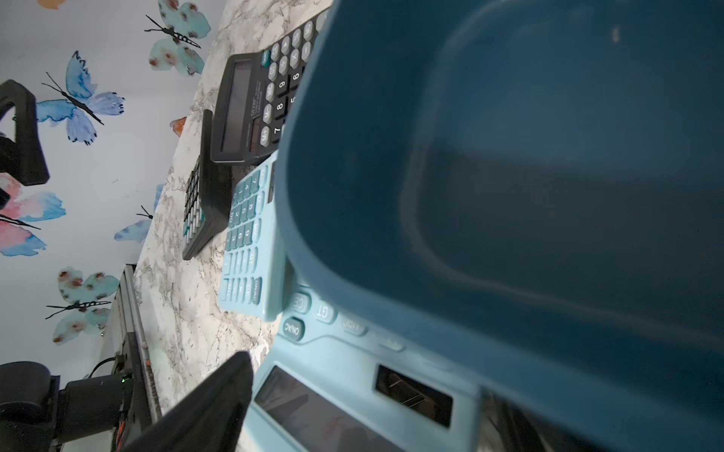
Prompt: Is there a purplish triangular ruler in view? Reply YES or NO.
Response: NO

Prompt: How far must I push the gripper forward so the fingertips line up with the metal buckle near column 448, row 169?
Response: not found

